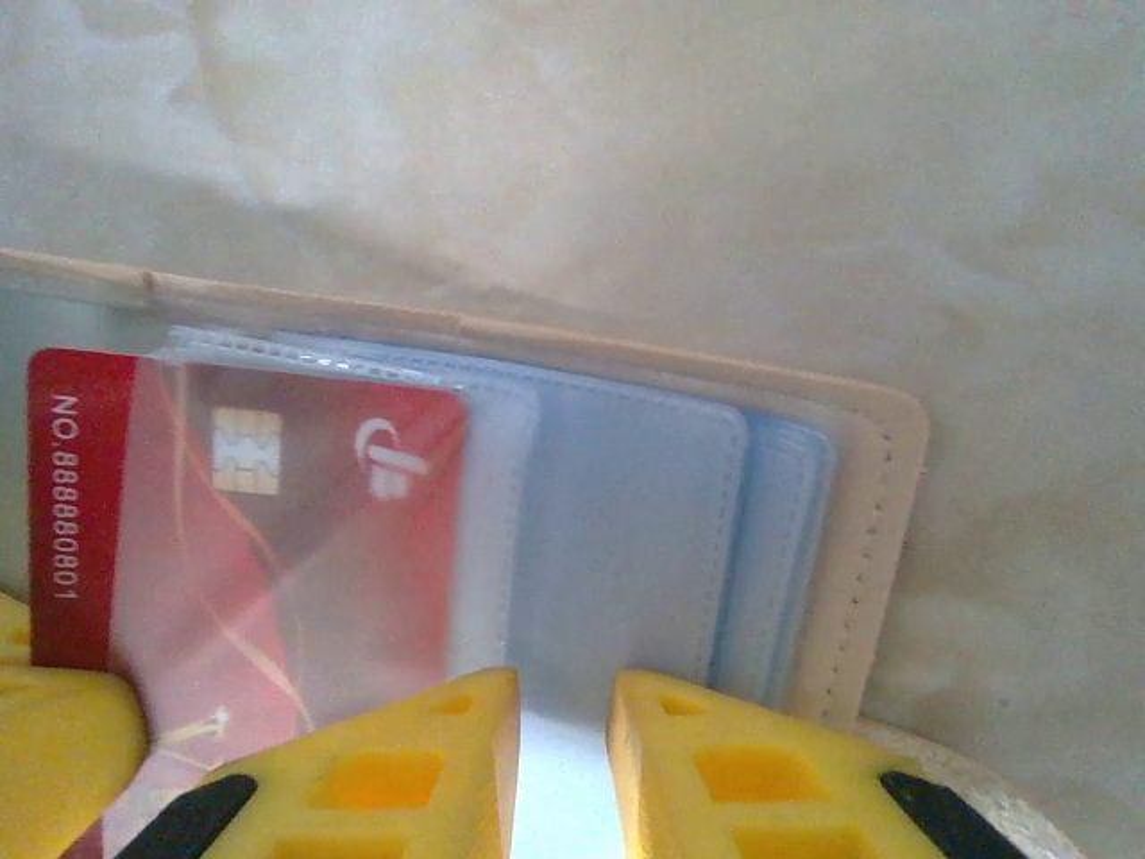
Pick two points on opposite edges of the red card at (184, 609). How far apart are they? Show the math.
True span ≈ 5.8 cm
Opposite edges: (32, 596), (446, 633)
Span in the image = √((446 − 32)² + (633 − 596)²) = 416 px
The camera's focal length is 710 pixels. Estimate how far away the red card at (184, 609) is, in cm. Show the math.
Distance = focal length × true span / span in the image = 710 × 5.8 / 416 = 9.9 cm
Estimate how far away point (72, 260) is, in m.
0.125
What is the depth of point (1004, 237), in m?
0.072
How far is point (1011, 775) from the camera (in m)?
0.082
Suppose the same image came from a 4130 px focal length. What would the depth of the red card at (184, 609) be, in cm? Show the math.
Distance = focal length × true span / span in the image = 4130 × 5.8 / 416 = 57.6 cm
